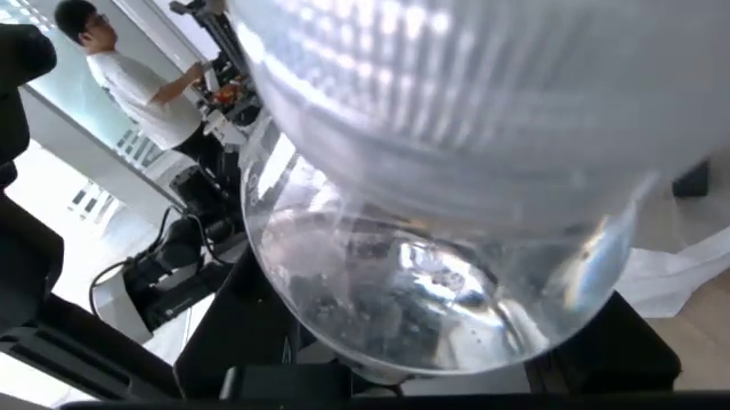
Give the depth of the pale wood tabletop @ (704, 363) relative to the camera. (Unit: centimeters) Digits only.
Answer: 36.9
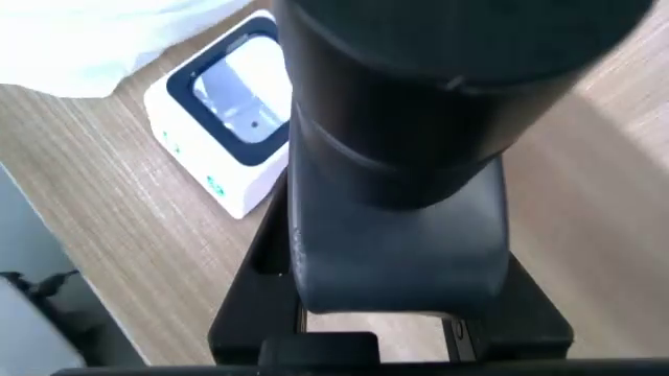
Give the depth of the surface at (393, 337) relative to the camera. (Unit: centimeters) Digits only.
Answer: 23.1
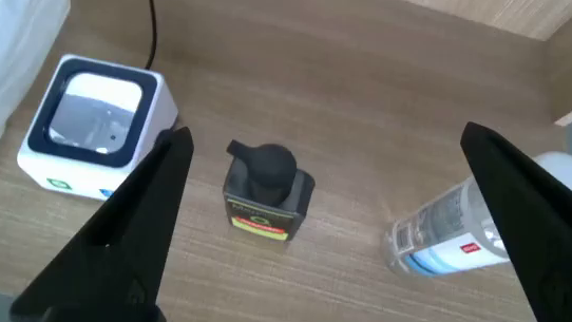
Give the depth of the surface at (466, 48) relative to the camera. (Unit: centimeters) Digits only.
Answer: 47.2
